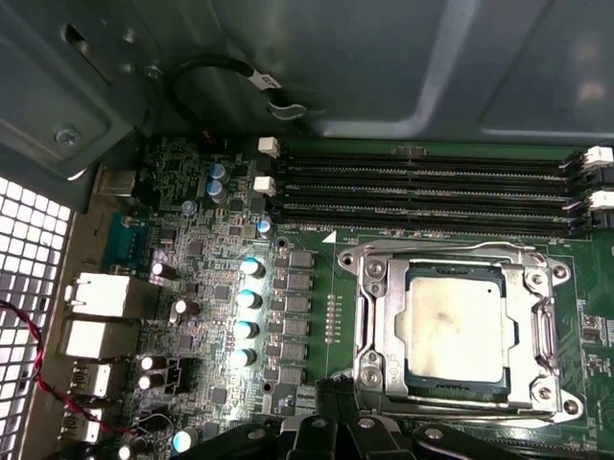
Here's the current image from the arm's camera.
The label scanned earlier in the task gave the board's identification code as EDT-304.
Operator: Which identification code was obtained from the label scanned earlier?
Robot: The identification code obtained from the label was EDT-304.
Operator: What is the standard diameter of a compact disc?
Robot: A standard compact disc is 120 millimetres in diameter.
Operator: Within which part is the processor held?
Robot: In the metal socket frame
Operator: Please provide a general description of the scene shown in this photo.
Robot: The photo looks into a metal computer chassis containing a green circuit board with many small components. A processor sits in a metal retention frame, with long dark memory slots running along the board nearby. A perforated metal panel is visible on the left, and dark gripper parts appear at the bottom edge.
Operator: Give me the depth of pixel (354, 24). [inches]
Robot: 5.1 inches
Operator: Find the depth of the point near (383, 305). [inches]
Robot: 6.6 inches
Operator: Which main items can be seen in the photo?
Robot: Circuit board, processor, memory slots, capacitors, cables, metal chassis and gripper
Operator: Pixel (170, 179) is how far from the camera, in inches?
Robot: 7.8 inches
